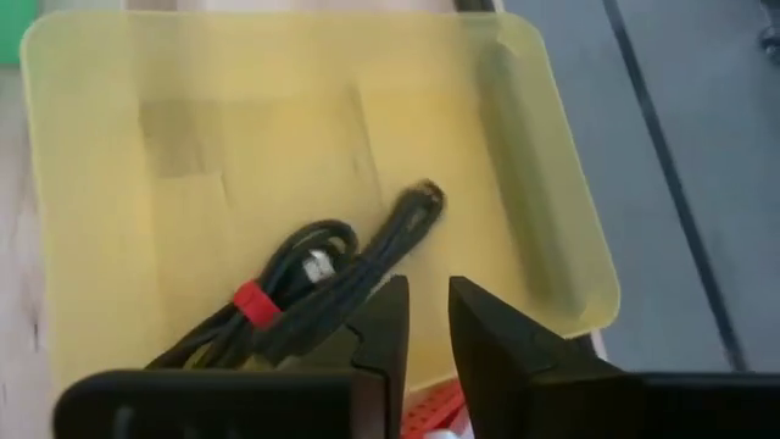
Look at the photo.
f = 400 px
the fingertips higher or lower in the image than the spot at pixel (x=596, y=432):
higher
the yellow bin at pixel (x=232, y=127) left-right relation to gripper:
left
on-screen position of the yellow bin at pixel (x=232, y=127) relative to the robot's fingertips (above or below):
above
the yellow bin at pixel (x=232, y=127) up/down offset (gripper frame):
up by 0.026 metres
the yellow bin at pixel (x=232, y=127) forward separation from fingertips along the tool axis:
0.146 metres
